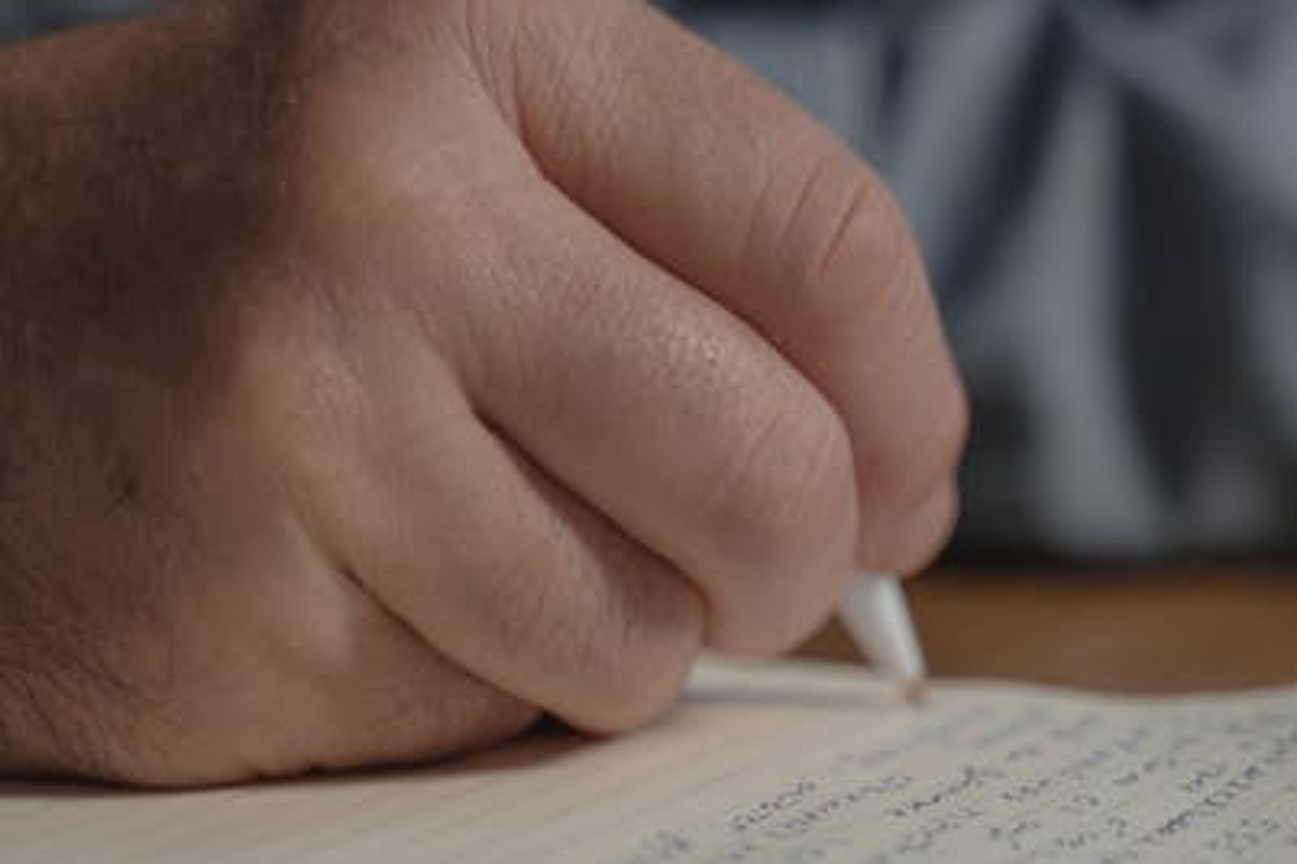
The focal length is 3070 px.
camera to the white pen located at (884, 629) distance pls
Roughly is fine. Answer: about 38 cm
